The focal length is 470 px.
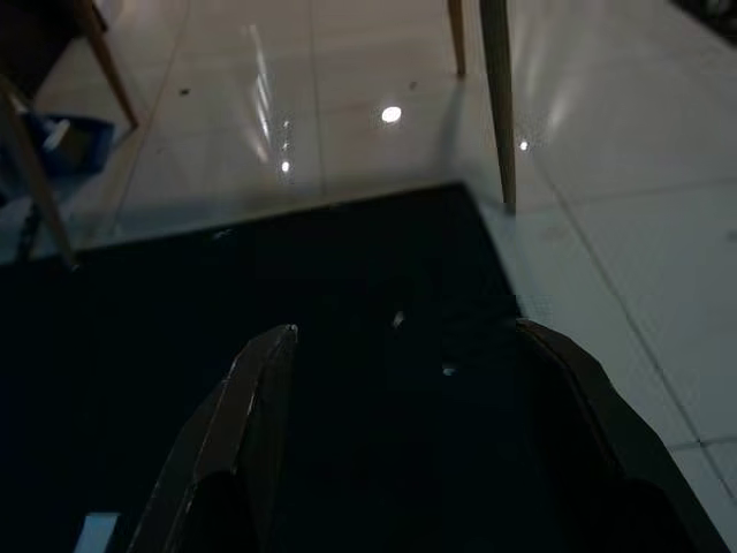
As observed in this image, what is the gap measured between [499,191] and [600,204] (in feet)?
0.727

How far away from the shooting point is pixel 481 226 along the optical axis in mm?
1059

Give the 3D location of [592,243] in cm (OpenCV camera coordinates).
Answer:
(46.4, -6.0, 99.3)

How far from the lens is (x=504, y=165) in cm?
99.0

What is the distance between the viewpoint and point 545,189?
1.112 metres

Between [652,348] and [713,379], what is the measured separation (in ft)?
0.315

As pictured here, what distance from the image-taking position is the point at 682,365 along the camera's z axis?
0.811 metres

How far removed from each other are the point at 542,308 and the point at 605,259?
0.180 metres

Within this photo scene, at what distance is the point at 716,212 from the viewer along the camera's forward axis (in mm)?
1002

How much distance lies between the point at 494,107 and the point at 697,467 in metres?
0.688

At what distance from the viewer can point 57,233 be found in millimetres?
1060

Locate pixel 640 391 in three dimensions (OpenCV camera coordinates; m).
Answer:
(0.451, 0.198, 0.795)

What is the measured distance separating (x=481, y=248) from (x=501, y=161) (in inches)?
7.23

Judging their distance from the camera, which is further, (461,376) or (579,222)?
(579,222)

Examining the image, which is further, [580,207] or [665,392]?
[580,207]

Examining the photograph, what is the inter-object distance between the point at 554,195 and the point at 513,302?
1.078 feet

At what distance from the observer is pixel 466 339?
0.883 meters

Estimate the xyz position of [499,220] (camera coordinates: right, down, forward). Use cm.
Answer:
(28.9, -11.6, 106.6)

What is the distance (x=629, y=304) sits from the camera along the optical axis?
35.26 inches

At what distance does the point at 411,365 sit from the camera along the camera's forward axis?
2.829ft
